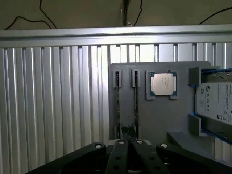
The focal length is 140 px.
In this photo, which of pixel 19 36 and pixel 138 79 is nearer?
pixel 138 79

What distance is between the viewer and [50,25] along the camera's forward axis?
1108 mm

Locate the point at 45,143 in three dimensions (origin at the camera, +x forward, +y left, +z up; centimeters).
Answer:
(30.2, 15.0, -11.7)

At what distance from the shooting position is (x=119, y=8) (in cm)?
108.0

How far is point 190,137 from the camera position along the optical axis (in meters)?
0.292

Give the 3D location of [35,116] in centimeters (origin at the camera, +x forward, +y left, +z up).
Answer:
(30.0, 17.0, -6.0)

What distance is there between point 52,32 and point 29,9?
1111 millimetres

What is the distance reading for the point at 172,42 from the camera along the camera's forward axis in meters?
0.292

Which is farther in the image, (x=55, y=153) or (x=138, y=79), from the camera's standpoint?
(x=55, y=153)

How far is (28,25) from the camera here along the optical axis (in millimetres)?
1118

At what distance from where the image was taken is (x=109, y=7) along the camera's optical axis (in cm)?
108.3

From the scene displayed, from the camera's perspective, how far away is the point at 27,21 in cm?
111.8

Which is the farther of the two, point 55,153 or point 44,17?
point 44,17

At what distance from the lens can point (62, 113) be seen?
300 mm

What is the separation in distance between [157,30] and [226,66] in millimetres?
161

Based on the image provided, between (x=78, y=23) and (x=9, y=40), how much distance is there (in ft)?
2.938

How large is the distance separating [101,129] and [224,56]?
29.8 centimetres
